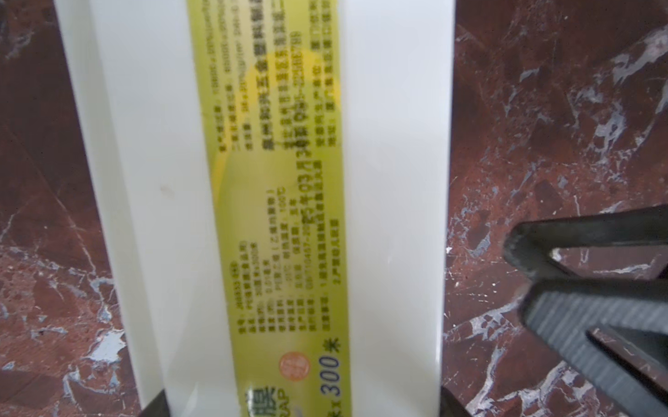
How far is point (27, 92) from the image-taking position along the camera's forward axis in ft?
0.419

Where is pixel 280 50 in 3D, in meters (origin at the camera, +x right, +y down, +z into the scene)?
(-0.011, -0.030, 0.064)

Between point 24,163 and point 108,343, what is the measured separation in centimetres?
9.2

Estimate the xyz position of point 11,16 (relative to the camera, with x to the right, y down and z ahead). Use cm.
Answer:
(-13.7, -7.6, 12.3)

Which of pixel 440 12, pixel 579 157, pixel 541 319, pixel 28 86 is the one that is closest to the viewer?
pixel 440 12

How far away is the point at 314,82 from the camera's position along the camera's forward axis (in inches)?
2.57

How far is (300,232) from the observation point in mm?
70

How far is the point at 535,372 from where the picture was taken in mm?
252

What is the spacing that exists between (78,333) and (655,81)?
39.2 cm

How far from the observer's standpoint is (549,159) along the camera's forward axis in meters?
0.222

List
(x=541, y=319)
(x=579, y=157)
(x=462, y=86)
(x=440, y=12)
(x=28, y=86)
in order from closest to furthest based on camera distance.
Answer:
(x=440, y=12) → (x=541, y=319) → (x=28, y=86) → (x=462, y=86) → (x=579, y=157)

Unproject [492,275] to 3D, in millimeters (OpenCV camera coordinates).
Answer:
(109, 44, 223)

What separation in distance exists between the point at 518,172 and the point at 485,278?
0.069 meters

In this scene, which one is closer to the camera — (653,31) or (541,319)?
(541,319)

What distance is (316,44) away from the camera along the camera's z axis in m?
0.064

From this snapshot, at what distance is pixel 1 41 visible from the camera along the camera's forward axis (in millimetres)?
123

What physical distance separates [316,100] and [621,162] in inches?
10.71

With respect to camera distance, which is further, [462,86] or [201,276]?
[462,86]

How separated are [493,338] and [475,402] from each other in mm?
50

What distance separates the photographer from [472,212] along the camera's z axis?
21.0 cm

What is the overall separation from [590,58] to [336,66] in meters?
0.232

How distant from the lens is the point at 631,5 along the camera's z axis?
0.729 ft

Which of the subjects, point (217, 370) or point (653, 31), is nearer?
point (217, 370)
